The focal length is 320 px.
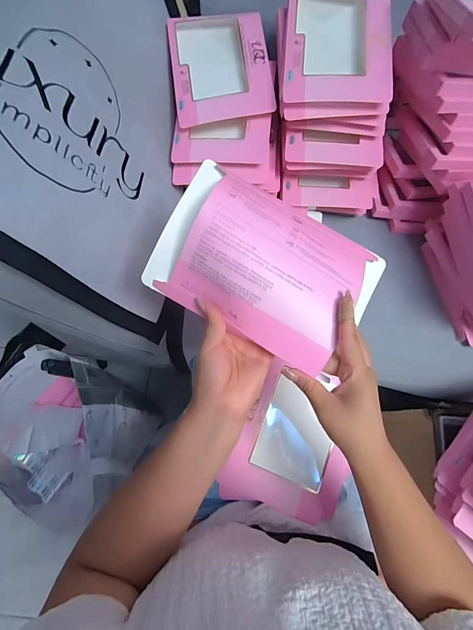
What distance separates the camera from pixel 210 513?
45.0cm

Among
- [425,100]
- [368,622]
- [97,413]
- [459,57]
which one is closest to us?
[368,622]

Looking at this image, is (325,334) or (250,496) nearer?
(325,334)

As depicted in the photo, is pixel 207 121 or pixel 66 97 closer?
pixel 66 97

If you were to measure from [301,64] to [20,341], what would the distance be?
37.17 inches

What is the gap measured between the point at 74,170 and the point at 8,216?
0.340ft

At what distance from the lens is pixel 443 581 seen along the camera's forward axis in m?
0.28

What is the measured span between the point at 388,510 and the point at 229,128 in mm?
556

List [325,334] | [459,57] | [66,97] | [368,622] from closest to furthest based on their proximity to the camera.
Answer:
[368,622]
[325,334]
[66,97]
[459,57]

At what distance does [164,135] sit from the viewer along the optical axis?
529mm

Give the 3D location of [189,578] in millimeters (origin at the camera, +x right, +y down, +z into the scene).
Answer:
(-36, 203, 246)

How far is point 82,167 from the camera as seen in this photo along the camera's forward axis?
380mm

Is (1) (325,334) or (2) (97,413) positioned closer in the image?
(1) (325,334)

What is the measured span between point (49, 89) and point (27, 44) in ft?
0.15

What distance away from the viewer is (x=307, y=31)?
49.5 centimetres

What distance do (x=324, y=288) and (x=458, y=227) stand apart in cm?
34.6

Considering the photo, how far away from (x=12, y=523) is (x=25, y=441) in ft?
0.98

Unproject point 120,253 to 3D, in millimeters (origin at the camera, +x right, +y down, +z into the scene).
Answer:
(-159, -84, 438)

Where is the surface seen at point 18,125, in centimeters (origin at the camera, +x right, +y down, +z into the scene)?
(-22.2, -19.2, 32.5)

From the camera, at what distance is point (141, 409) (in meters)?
0.81

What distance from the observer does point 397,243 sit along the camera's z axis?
61.5cm

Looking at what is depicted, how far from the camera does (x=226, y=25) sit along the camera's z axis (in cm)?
55.5

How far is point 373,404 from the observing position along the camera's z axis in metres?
0.30
